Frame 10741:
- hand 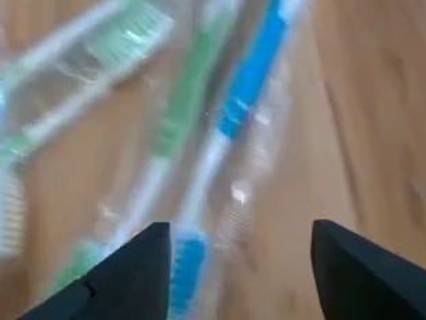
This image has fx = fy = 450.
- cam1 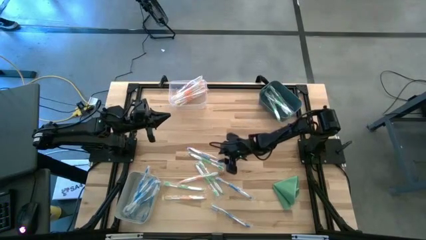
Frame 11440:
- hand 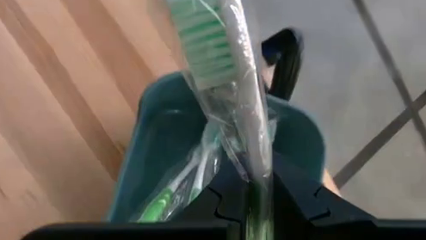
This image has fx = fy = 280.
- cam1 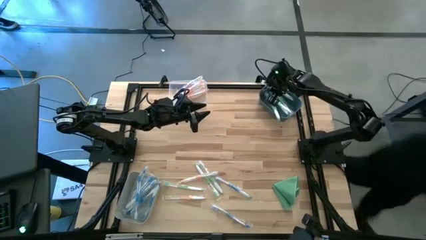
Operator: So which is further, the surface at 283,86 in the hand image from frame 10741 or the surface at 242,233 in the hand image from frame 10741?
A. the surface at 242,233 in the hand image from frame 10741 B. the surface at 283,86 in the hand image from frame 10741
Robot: B. the surface at 283,86 in the hand image from frame 10741
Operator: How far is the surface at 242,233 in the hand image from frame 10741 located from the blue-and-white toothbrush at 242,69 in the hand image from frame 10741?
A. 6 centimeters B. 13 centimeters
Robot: A. 6 centimeters
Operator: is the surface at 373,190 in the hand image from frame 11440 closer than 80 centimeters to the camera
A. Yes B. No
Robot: B. No
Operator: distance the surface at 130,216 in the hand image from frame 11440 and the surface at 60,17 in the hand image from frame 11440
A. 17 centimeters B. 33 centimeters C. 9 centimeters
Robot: A. 17 centimeters
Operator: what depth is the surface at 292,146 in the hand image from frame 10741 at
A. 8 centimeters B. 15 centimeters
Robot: B. 15 centimeters
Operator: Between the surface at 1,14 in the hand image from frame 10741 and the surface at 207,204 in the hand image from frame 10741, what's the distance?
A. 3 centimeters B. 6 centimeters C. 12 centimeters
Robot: C. 12 centimeters
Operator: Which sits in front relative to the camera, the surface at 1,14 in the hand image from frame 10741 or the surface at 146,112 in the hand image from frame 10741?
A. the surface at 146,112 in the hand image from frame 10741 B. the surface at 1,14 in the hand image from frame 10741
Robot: A. the surface at 146,112 in the hand image from frame 10741
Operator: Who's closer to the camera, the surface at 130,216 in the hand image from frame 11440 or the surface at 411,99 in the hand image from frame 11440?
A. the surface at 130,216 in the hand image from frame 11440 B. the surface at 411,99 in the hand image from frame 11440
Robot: A. the surface at 130,216 in the hand image from frame 11440
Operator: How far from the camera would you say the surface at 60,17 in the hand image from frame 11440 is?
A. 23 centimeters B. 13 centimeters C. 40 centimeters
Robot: A. 23 centimeters
